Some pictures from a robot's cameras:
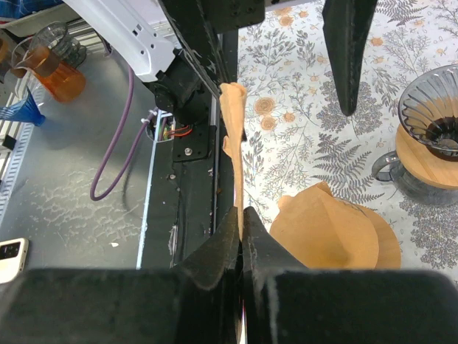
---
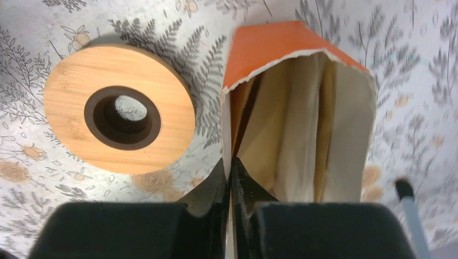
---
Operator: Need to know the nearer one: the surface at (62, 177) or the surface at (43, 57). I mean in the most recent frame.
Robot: surface at (43, 57)
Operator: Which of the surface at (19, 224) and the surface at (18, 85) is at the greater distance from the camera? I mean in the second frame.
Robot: surface at (19, 224)
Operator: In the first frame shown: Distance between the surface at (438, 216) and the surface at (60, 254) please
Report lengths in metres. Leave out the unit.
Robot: 0.628
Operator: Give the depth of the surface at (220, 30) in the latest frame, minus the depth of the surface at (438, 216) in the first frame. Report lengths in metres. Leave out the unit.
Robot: -0.234
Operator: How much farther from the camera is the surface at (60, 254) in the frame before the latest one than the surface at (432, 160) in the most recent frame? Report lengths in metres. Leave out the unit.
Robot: 0.300
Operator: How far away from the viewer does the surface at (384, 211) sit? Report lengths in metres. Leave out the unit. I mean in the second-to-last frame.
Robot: 0.450
